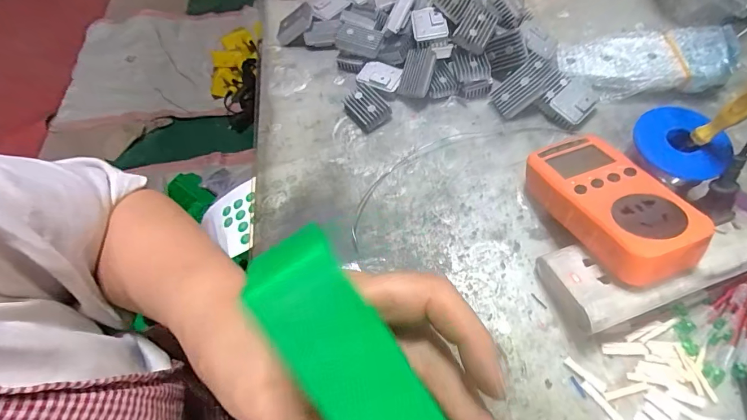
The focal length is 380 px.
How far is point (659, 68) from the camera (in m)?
0.363
